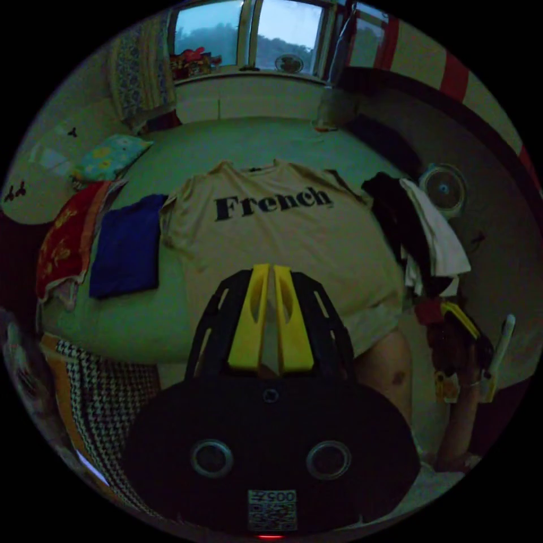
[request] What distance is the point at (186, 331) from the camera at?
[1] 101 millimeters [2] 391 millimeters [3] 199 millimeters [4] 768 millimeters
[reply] [2] 391 millimeters
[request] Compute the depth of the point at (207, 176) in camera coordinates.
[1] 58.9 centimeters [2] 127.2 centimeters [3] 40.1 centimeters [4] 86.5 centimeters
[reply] [1] 58.9 centimeters
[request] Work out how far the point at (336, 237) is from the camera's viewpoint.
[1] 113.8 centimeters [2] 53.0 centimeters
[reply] [2] 53.0 centimeters
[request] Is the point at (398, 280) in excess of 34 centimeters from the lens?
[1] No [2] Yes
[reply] [2] Yes
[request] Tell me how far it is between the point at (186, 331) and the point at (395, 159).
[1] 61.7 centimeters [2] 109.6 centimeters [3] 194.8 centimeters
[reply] [3] 194.8 centimeters
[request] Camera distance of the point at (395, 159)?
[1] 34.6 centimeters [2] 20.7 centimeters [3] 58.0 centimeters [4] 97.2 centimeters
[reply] [4] 97.2 centimeters
